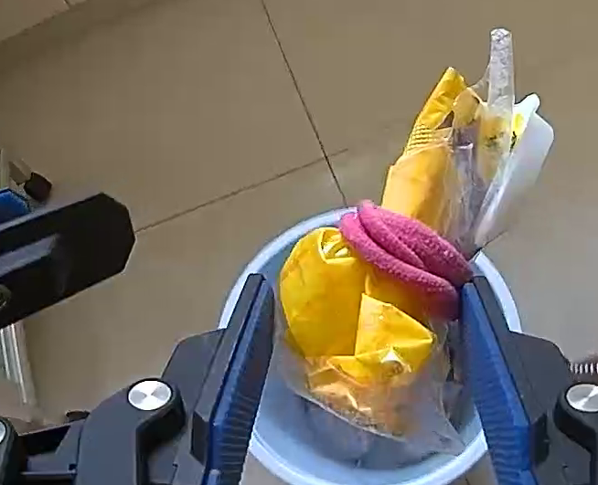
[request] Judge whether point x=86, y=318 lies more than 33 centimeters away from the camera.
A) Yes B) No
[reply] A
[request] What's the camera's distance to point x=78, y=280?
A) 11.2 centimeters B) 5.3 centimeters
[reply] A
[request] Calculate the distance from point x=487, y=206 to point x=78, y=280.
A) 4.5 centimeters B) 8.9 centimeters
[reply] B
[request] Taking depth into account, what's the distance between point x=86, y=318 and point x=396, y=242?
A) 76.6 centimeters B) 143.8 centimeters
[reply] A
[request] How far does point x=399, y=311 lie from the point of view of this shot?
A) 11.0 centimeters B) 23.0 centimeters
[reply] A
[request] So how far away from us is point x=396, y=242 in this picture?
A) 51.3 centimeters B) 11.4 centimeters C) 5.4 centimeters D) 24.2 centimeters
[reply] B
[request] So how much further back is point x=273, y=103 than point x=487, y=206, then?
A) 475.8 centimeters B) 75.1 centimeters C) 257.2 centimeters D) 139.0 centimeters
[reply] B
